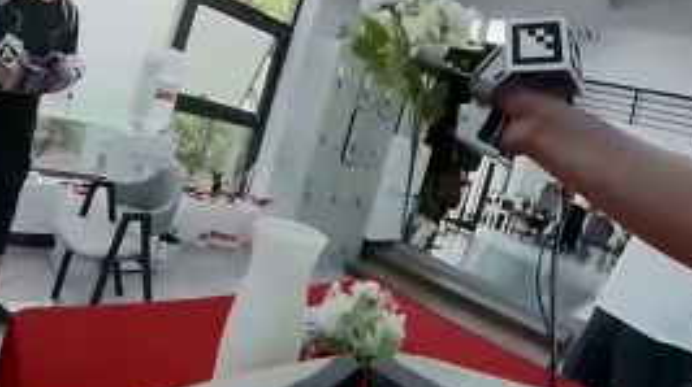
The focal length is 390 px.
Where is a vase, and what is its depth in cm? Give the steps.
Position in the image: (274, 297)
Opposite edges: (236, 294), (305, 311)
Apparent size = √((305 - 236)² + (311 - 294)²) = 71 px
True size ≈ 7.4 cm
Distance = focal length × true size / apparent size = 390 × 7.4 / 71 = 40.6 cm
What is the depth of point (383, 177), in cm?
355.0
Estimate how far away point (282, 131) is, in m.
3.170
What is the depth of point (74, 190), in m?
1.878
